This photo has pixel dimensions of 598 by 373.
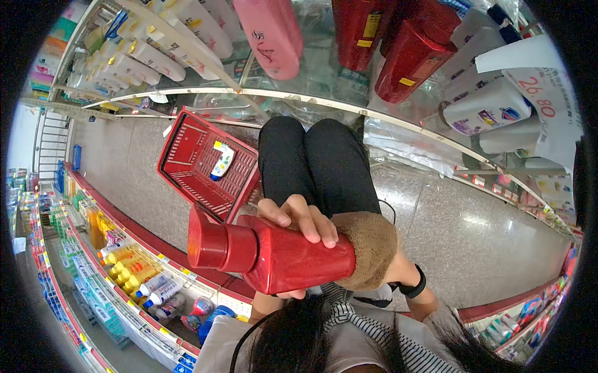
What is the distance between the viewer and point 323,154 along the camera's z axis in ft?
1.358

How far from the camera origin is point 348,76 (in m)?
0.536

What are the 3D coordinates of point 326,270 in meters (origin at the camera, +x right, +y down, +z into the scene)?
(0.027, 0.082, 0.168)

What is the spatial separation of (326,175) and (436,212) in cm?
66.2

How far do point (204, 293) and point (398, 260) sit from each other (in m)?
0.800

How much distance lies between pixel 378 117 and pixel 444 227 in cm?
74.8

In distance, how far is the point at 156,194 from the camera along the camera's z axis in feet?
2.925

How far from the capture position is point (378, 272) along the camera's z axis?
0.216 meters

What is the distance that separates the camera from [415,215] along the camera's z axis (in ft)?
2.381

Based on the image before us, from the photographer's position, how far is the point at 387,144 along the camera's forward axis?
491 millimetres

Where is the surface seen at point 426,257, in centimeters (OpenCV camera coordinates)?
(62.1, 35.5, 71.1)

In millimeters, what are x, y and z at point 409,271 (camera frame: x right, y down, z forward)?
(178, 140, 242)

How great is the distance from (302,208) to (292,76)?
0.885ft

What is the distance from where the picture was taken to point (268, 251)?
124 mm

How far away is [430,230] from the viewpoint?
71.4cm

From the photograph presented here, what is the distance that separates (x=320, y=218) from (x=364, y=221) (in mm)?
92

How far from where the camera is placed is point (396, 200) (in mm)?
738
